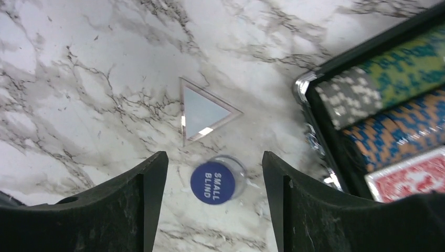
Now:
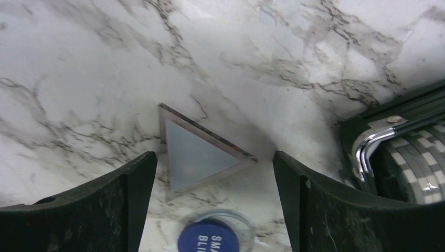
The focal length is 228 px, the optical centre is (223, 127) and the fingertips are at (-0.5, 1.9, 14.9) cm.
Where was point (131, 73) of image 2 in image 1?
[164, 59]
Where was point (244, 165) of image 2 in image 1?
[235, 115]
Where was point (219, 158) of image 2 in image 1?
[218, 112]
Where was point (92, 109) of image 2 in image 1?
[139, 84]
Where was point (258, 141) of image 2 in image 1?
[243, 100]
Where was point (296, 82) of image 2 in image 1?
[263, 58]
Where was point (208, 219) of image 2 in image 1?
[212, 162]
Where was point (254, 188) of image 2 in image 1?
[243, 136]
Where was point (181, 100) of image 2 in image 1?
[193, 74]
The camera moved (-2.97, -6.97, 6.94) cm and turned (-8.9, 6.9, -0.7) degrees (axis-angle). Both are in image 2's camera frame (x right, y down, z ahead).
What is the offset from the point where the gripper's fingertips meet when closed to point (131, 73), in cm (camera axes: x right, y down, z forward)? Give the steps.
Same point in image 1: (164, 59)
Lens distortion: small
Without the rotation = (164, 59) rotated by (8.9, -6.9, 0.7) degrees = (130, 13)
Parallax in y = 13 - 73 = -60 px
Pixels from centre = 13 - 127 = -114 px
Depth = (focal length * move down - pixels from centre * move ahead) / parallax = (228 * (-6.97) - (-114) * 6.94) / (-60) = (-1589.16 - (-791.16)) / (-60) = -798 / (-60) = 13.3 cm
Right of the camera = (x - centre x) * depth / focal length = (131 - 223) * 13.3 / 228 = -5.4 cm
Down from the camera = (y - centre y) * depth / focal length = (73 - 127) * 13.3 / 228 = -3.2 cm
Offset = (right, down, depth) - fingertips = (-5.4, -3.2, 13.3) - (-0.5, 1.9, 14.9) = (-4.9, -5.1, -1.6) cm
Between the fingers? no
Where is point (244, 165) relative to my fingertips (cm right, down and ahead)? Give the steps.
Same point in image 1: (235, 115)
Lens distortion: small
Without the rotation = (235, 115) rotated by (8.9, -6.9, 0.7) degrees = (208, 79)
Parallax in y = 79 - 165 = -86 px
Pixels from centre = 79 - 127 = -48 px
Depth = (focal length * move down - pixels from centre * move ahead) / parallax = (228 * (-6.97) - (-48) * 6.94) / (-86) = (-1589.16 - (-333.12)) / (-86) = -1256.04 / (-86) = 14.6 cm
Right of the camera = (x - centre x) * depth / focal length = (244 - 223) * 14.6 / 228 = 1.3 cm
Down from the camera = (y - centre y) * depth / focal length = (165 - 127) * 14.6 / 228 = 2.4 cm
Offset = (right, down, depth) - fingertips = (1.3, 2.4, 14.6) - (-0.5, 1.9, 14.9) = (1.8, 0.5, -0.3) cm
Between the fingers? yes
